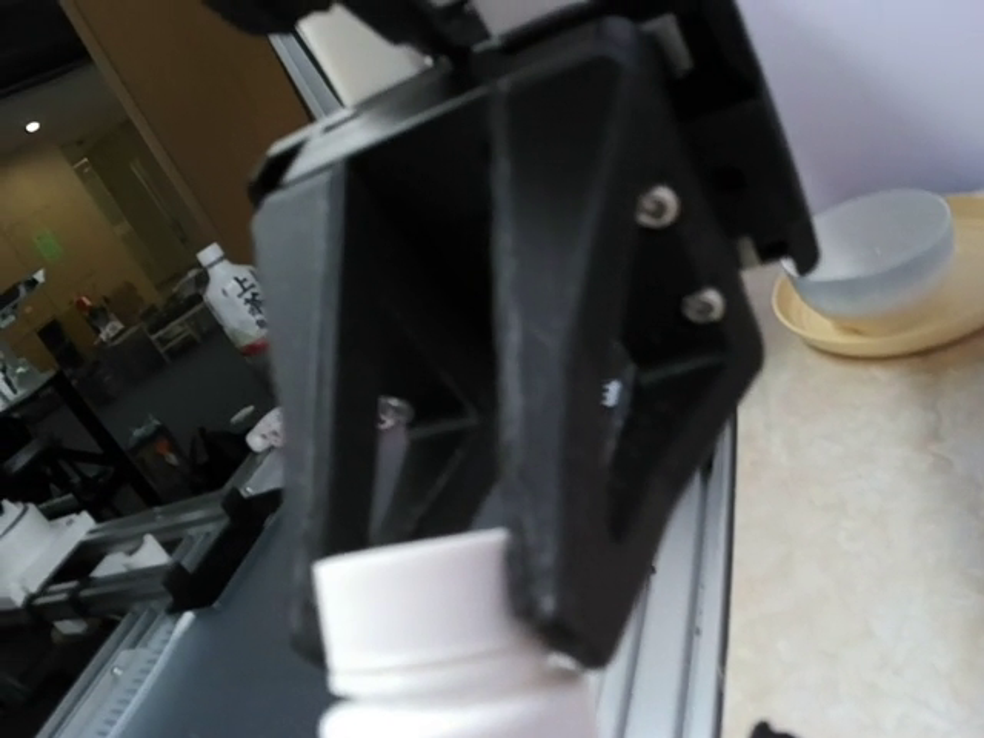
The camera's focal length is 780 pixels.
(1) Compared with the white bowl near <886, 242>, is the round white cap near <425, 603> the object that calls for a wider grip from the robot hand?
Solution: No.
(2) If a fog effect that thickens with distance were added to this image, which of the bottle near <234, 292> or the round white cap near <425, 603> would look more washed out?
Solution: The bottle.
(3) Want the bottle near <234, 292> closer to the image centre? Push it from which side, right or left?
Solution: Left.
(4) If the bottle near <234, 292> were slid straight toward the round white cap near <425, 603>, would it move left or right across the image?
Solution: Right.
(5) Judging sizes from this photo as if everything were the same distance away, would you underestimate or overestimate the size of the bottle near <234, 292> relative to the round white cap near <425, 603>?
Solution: Underestimate.
